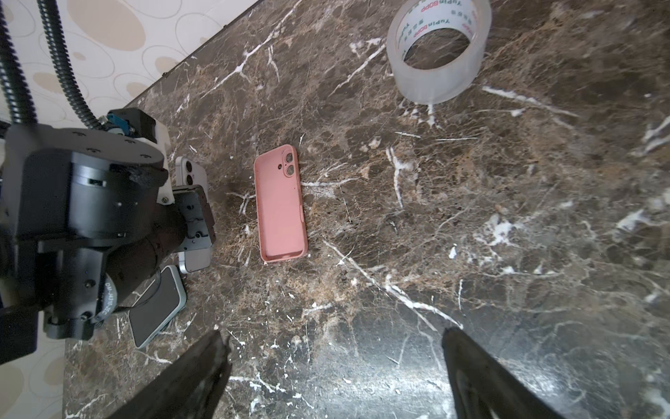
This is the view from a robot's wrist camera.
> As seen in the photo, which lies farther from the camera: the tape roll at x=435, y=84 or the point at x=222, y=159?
The point at x=222, y=159
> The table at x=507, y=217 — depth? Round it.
23 cm
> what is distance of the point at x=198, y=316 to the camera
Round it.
38 cm
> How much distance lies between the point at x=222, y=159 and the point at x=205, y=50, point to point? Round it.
23 cm
